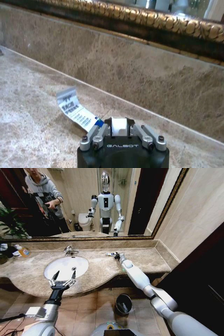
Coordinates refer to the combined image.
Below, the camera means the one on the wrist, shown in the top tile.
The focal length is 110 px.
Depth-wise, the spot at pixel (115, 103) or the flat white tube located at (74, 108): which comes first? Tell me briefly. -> Should be the flat white tube located at (74, 108).
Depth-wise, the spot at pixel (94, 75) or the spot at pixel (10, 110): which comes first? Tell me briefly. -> Should be the spot at pixel (10, 110).
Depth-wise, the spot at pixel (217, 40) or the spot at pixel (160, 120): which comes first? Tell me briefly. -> Should be the spot at pixel (217, 40).
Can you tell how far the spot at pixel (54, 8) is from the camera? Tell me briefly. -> 0.337 m.
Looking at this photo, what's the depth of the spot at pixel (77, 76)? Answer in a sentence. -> It's about 0.365 m away.
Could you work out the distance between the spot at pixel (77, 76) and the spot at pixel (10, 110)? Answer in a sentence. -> They're about 0.178 m apart.
